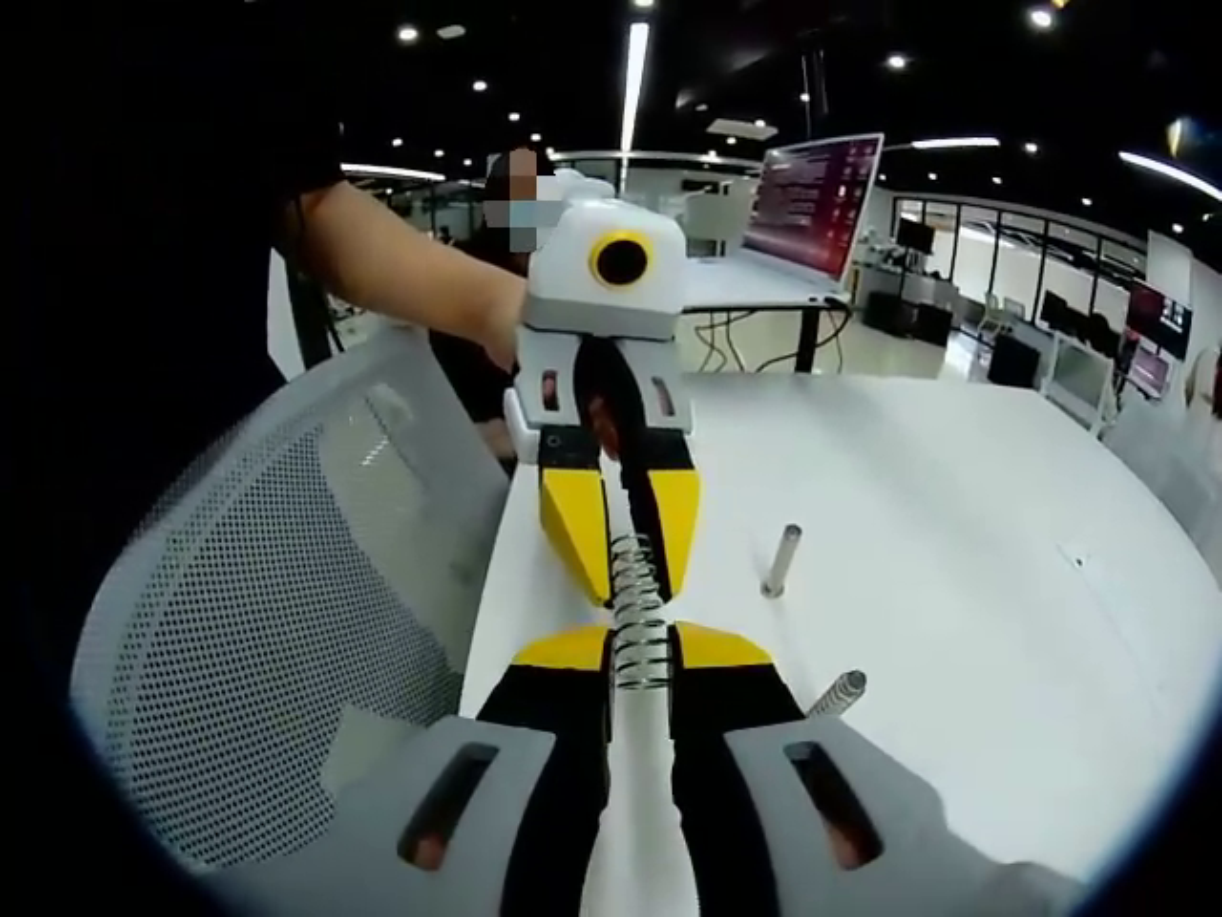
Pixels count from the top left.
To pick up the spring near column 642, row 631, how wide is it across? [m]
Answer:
Around 0.014 m across.
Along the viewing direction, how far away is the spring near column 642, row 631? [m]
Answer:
That's 0.116 m.
